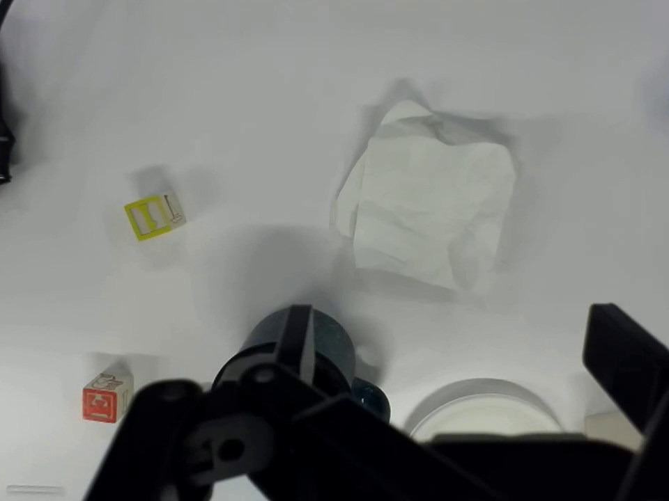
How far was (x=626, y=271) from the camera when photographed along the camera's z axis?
16.06 inches

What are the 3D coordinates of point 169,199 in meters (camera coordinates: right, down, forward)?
(-0.136, -0.042, 0.429)

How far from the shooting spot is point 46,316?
1.519ft

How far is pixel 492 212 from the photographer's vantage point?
1.335 feet

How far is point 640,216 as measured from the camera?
39.7 centimetres

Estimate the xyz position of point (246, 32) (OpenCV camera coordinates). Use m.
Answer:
(-0.067, -0.166, 0.393)

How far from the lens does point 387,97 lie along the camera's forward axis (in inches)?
15.54

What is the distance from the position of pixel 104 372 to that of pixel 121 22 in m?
0.297

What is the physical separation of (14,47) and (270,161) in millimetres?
219

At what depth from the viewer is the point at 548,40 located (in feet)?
1.230

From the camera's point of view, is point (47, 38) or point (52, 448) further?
point (52, 448)

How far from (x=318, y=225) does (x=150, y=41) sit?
0.631ft

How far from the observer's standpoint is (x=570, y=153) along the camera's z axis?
1.285 ft

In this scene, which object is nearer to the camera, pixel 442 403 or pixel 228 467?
pixel 228 467

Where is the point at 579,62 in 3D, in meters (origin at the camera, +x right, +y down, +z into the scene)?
(0.183, -0.141, 0.376)

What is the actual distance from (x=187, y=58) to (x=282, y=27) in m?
0.078

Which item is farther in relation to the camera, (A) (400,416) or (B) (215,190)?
(A) (400,416)

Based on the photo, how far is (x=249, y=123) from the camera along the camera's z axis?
409 mm

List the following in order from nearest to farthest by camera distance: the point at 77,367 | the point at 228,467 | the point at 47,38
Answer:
the point at 228,467, the point at 47,38, the point at 77,367

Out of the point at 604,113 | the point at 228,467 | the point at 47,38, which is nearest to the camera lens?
the point at 228,467

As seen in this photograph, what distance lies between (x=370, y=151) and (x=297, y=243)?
96 millimetres

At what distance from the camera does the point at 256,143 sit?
16.21 inches

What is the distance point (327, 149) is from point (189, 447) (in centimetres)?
33.2
